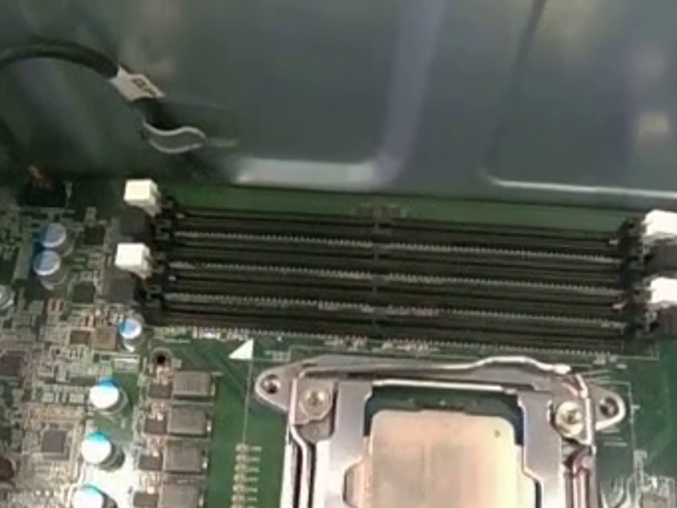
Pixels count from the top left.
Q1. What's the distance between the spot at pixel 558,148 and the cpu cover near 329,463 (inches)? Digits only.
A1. 4.2

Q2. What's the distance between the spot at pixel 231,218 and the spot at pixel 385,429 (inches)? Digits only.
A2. 3.1

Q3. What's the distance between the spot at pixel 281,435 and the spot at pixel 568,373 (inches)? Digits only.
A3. 3.2

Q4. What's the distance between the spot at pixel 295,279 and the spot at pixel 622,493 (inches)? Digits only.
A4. 4.2

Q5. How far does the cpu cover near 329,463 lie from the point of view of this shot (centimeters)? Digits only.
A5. 20.4

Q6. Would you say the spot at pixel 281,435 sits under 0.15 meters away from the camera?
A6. Nope

